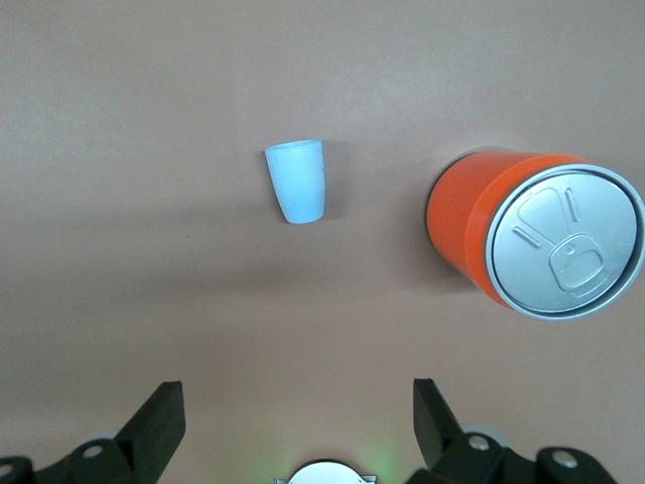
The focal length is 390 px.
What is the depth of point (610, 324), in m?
0.64
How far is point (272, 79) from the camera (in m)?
0.54
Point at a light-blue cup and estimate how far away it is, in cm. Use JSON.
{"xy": [296, 165], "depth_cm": 50.0}
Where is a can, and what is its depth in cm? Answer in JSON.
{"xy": [542, 229], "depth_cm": 38.9}
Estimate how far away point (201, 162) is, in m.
0.57
